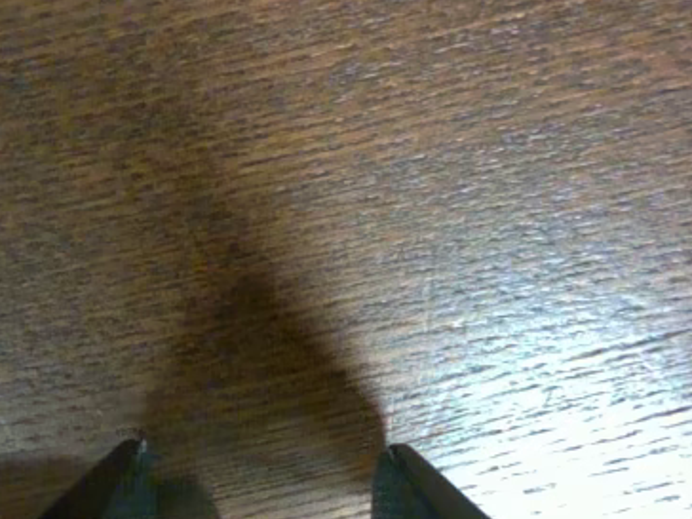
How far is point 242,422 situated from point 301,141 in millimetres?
45

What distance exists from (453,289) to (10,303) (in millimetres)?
67

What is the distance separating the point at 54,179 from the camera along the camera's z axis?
0.084 m

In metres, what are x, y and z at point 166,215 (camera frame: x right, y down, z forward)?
(-0.026, -0.006, 0.087)

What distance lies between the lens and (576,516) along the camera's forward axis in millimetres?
111

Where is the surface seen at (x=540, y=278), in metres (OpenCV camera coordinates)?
(0.029, 0.003, 0.099)

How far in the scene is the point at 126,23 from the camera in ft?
0.265

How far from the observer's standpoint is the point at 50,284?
0.087m

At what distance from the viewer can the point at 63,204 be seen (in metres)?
0.085

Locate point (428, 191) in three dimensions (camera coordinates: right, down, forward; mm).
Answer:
(12, -10, 93)

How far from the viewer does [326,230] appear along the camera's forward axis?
0.302ft

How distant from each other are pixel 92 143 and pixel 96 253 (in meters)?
0.016

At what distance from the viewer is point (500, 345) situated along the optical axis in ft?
0.331

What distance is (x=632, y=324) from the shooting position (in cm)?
10.4

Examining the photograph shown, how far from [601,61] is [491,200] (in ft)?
0.082

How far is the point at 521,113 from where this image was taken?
0.093 meters

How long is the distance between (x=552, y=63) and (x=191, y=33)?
0.052m

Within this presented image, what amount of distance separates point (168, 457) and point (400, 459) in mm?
37
